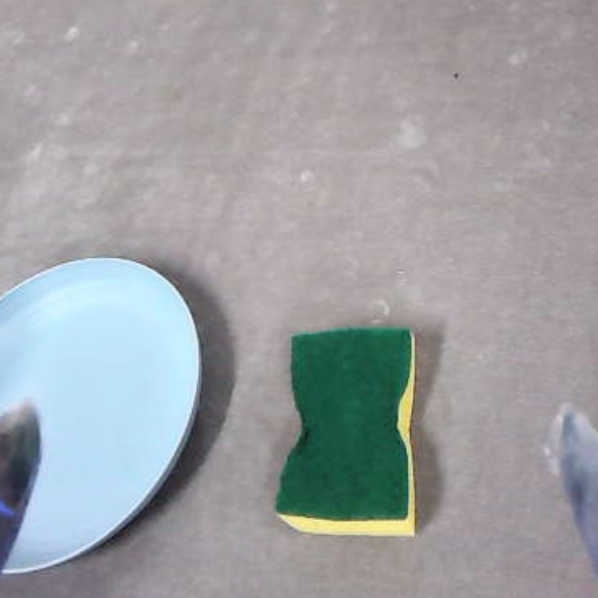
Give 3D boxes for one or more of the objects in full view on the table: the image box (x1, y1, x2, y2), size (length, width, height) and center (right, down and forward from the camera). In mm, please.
green and yellow sponge: [277, 328, 415, 536]; [100, 65, 38]; [29, 70, 387] mm

